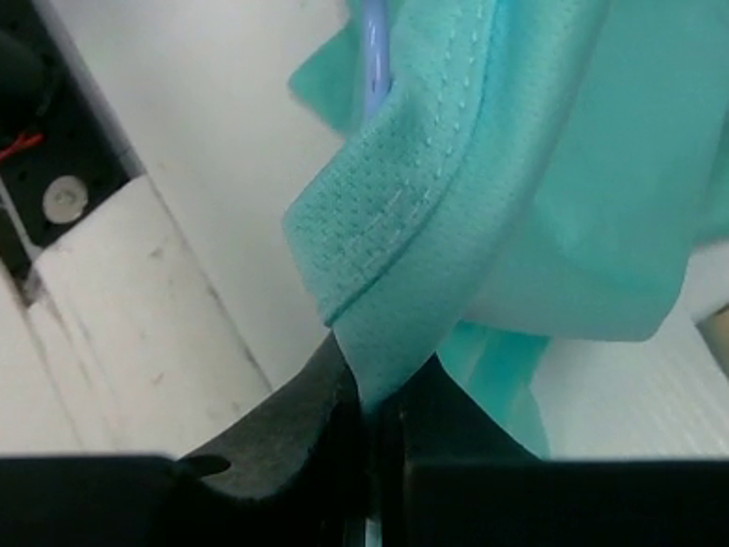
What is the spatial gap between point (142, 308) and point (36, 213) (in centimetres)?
9.9

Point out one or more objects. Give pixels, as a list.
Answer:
- thin light-blue hanger (370, 25)

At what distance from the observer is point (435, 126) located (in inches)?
3.62

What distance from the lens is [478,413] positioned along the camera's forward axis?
0.09 metres

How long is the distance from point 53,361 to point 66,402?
0.086 feet

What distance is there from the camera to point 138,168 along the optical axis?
439 millimetres

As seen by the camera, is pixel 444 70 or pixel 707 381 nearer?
pixel 444 70

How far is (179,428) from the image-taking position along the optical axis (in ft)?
1.31

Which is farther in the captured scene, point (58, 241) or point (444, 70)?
point (58, 241)

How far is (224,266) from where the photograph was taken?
0.41 metres

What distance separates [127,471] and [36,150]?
18.68 inches

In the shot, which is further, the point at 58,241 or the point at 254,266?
the point at 58,241

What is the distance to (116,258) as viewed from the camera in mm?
432

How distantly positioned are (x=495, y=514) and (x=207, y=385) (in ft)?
1.25

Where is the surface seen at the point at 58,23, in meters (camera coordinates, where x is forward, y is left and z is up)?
(0.482, 0.200, 0.164)

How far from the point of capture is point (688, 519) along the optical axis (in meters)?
0.03

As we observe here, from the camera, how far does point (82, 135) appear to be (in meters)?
0.45

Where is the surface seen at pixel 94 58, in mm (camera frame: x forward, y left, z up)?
(465, 170, 135)
